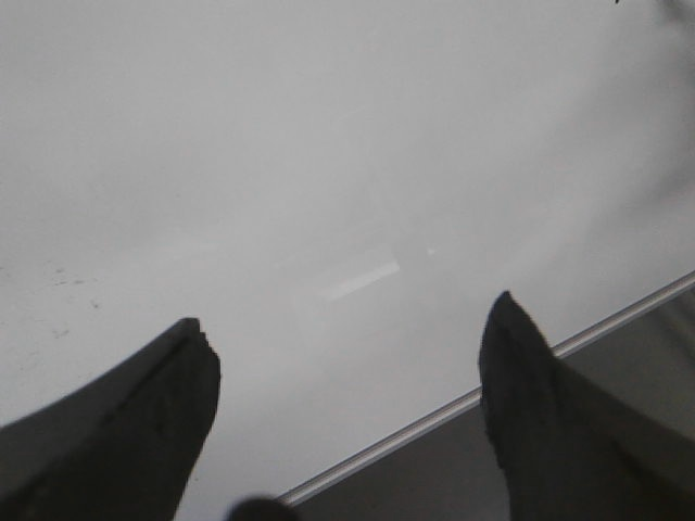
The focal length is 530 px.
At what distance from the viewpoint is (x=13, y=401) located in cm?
31.6

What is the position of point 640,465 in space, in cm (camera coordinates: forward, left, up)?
(6.7, -3.6, -2.8)

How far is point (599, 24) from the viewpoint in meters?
0.35

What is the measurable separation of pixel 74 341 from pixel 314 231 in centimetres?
15.5

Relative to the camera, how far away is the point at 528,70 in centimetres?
34.7

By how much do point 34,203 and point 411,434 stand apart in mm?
328

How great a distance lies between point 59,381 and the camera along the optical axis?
32.1 cm

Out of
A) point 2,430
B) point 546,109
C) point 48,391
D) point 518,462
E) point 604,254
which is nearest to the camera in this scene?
point 2,430

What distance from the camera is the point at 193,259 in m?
0.32

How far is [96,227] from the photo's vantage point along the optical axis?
29.1 centimetres

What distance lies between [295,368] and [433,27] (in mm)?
242

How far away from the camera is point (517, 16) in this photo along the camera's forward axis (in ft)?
1.08

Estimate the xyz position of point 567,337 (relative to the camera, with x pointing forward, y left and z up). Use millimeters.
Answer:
(471, -193, -89)

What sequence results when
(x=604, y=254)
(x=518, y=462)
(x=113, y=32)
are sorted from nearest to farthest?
(x=518, y=462), (x=113, y=32), (x=604, y=254)

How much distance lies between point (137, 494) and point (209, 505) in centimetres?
36.4

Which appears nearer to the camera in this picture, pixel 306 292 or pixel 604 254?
pixel 306 292

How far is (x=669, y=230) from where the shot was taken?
0.46 m

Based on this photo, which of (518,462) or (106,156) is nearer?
(518,462)

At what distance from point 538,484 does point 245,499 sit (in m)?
0.38

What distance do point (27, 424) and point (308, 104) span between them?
254mm

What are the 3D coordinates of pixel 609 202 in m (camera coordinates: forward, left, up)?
(0.419, -0.204, 0.027)

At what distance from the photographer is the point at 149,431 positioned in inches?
3.43

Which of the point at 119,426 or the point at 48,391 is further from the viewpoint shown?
the point at 48,391
